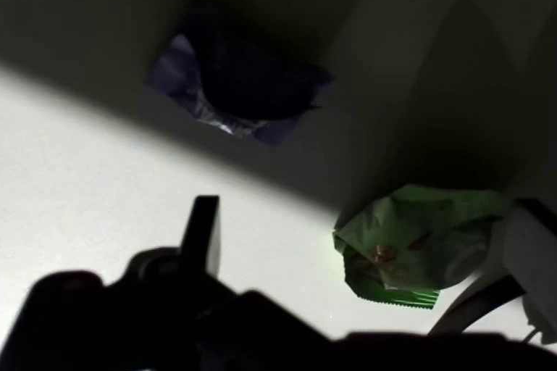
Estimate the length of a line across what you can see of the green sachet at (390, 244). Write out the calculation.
True size ≈ 8.1 cm
Edge pixels: (334, 240), (486, 251)
Apparent size = sqrt((486 - 334)^2 + (251 - 240)^2) = 152 px
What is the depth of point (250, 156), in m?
0.251
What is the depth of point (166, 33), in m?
0.215
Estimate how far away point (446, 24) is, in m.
0.226
